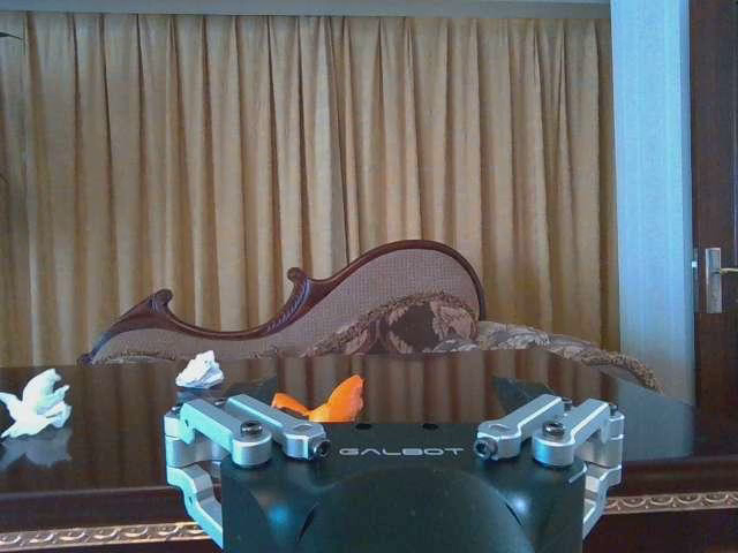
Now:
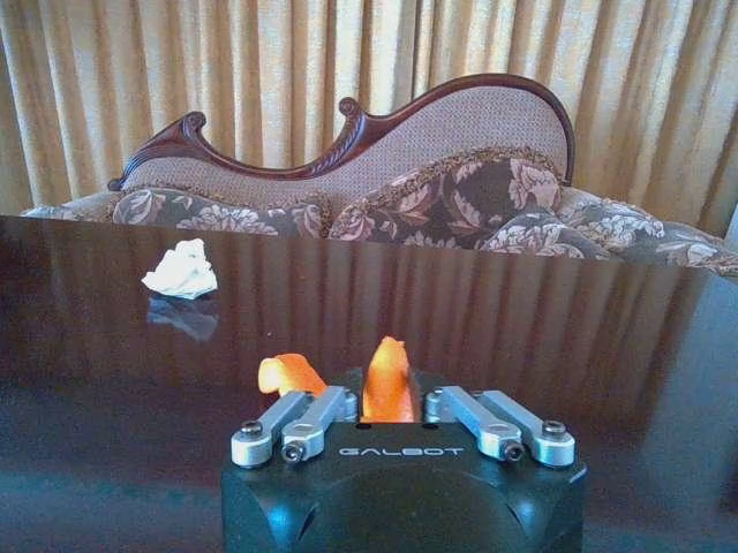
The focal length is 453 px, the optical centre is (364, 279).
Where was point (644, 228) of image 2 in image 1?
[534, 341]
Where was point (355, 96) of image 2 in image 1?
[300, 266]
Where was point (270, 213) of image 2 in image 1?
hidden
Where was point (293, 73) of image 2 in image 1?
[246, 252]
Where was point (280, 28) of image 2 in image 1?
[235, 219]
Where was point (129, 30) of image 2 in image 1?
[105, 230]
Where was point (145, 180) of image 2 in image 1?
[117, 350]
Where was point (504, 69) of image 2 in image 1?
[418, 236]
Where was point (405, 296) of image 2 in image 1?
[340, 375]
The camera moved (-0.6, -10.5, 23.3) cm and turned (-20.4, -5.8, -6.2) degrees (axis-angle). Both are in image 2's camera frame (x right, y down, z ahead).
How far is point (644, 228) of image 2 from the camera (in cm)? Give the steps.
In image 1: (534, 341)
Lens distortion: small
With the camera's turn undone = (534, 341) rotated by (20.4, 5.8, 6.2) degrees = (591, 199)
Disparity in x = 591 - 644 = -53 px
Pixels from centre = 591 - 364 = 227 px
Depth = (focal length * move right - pixels from centre * move ahead) / disparity = (453 * (-0.6) - 227 * 23.3) / (-53) = (-271.8 - 5289.1) / (-53) = -5560.9 / (-53) = 104.9 cm
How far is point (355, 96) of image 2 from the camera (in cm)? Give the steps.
In image 1: (300, 266)
Lens distortion: small
With the camera's turn undone = (300, 266) rotated by (20.4, 5.8, 6.2) degrees = (355, 92)
Disparity in y = 92 - 96 = -4 px, too small to triangulate
Depth by eye ~ 200.2 cm
